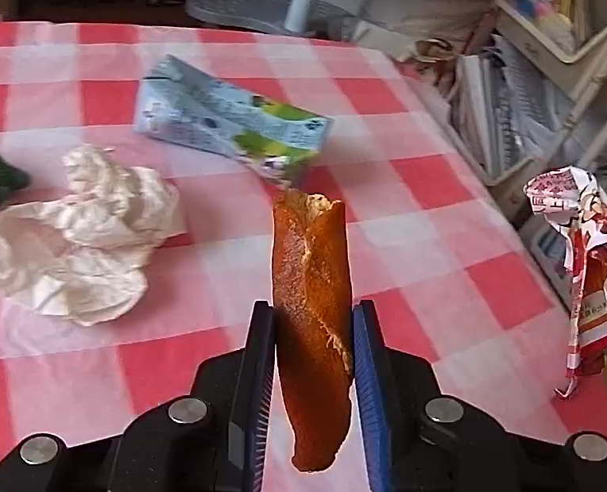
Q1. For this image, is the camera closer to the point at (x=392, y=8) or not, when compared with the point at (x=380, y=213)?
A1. No

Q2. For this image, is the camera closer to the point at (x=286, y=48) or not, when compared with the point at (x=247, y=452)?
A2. No

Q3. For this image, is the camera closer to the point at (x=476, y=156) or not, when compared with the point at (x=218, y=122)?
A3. No

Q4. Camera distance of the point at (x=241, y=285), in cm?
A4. 27.4cm, roughly.

